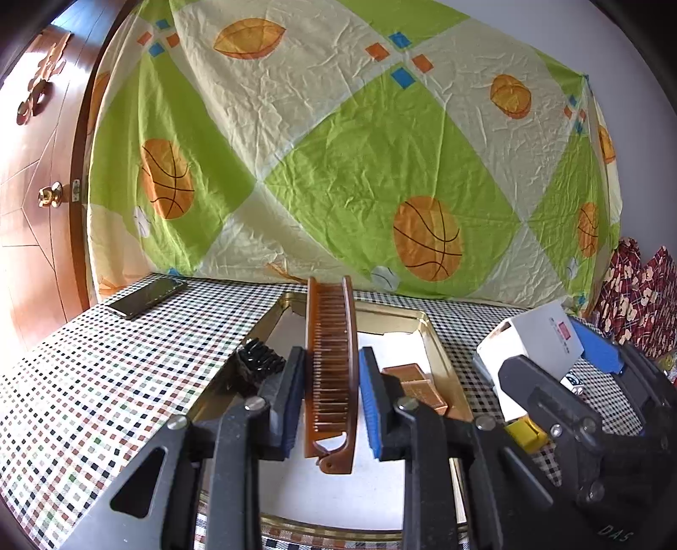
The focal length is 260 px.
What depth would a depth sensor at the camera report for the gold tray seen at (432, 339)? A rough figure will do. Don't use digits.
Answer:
two hundred eighty millimetres
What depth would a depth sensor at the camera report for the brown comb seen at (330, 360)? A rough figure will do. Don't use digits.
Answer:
one hundred sixteen millimetres
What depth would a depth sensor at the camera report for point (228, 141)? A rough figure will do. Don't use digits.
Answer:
three hundred eighty-five millimetres
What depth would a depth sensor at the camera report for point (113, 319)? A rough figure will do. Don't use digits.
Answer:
two hundred eighty-seven millimetres
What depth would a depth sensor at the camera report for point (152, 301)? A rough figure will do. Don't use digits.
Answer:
three hundred forty-eight millimetres
